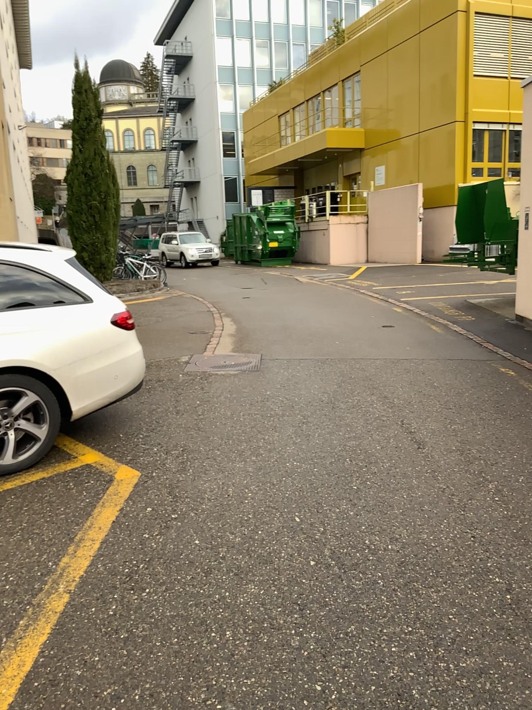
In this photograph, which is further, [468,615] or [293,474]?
[293,474]

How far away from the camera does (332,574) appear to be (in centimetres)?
266

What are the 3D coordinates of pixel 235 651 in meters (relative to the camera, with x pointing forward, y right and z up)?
(2.19, -0.11, -1.13)

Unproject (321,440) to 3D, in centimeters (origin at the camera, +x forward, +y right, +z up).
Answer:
(423, 40, -67)

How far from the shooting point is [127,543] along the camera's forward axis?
2924 millimetres

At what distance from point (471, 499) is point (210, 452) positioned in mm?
1699

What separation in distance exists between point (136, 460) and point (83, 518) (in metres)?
0.80

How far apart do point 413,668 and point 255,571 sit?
827 millimetres

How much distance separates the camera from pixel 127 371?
4.35m

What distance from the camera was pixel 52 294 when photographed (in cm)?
418

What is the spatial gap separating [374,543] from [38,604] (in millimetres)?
1541

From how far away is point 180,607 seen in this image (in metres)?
2.44

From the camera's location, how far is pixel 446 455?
3.96m

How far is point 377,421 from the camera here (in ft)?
15.1

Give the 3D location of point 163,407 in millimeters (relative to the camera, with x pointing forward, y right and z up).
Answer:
(4883, -836, -499)

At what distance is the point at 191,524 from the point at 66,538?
0.62m

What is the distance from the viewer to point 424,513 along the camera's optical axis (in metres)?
3.19

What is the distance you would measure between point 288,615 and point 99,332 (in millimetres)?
2436

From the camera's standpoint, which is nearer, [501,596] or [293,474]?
[501,596]

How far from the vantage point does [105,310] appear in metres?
4.16
